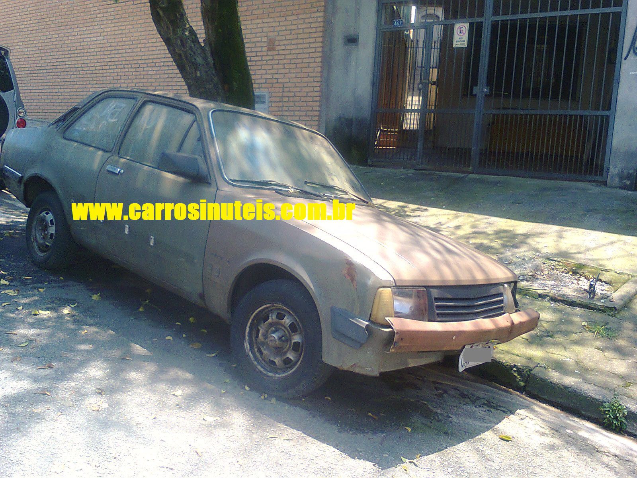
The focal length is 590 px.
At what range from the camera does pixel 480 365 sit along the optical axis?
440cm

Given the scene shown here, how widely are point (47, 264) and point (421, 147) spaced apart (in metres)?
7.17

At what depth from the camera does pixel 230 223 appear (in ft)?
12.2

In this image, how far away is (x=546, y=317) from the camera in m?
5.03

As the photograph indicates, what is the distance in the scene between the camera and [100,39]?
1502cm

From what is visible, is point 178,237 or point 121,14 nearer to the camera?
point 178,237

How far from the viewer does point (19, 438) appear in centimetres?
276

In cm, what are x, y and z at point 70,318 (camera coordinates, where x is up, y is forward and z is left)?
(-59, 442, 185)

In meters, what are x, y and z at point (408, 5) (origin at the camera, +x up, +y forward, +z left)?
(4.21, 10.67, -1.62)

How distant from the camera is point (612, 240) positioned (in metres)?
6.57

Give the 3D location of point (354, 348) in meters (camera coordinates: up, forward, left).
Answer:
(-0.56, 3.05, -0.19)

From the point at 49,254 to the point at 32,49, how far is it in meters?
14.5

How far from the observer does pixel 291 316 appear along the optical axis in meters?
3.37

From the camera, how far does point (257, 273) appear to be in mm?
3660

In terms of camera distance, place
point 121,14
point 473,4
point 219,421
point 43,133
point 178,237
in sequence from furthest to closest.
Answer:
point 121,14 > point 473,4 > point 43,133 > point 178,237 > point 219,421

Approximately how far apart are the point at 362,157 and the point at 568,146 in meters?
3.64

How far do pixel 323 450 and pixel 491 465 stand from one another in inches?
34.8

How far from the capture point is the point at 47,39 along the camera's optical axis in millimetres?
16531

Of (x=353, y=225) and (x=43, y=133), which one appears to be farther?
(x=43, y=133)

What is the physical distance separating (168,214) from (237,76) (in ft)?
12.7

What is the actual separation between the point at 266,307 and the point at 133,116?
2.25 m

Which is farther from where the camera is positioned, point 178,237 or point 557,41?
point 557,41

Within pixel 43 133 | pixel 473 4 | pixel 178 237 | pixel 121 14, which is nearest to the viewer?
pixel 178 237
